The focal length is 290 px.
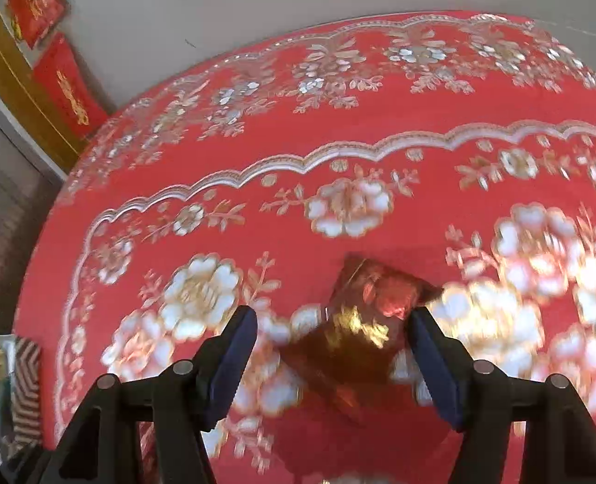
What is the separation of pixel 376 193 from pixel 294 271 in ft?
0.216

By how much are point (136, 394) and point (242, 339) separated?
0.045m

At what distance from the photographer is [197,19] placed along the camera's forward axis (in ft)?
1.115

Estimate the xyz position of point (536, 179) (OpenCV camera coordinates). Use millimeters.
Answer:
(147, -39, 128)

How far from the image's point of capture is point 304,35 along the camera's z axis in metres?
0.333

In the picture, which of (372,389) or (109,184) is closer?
(372,389)

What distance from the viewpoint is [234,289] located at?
6.33 inches

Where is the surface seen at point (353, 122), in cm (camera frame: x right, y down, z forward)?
(4.0, -9.1, 20.0)

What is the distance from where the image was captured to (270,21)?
0.349 m

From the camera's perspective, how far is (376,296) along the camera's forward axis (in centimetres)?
11.2

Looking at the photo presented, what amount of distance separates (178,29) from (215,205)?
394 millimetres

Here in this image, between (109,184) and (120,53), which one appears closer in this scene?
(109,184)

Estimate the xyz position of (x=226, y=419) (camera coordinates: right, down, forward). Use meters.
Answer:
(-0.040, 0.092, 0.125)

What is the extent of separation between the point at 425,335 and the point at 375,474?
71 millimetres

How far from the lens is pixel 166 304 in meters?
0.172

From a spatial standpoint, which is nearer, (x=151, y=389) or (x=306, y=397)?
(x=151, y=389)

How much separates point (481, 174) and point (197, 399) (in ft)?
0.593

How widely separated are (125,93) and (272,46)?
341mm

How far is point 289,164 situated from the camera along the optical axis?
7.73 inches

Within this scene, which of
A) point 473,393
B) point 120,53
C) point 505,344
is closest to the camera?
point 473,393

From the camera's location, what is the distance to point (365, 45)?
267 millimetres

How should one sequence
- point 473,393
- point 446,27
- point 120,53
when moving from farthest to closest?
point 120,53, point 446,27, point 473,393

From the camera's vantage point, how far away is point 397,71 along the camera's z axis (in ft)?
0.726
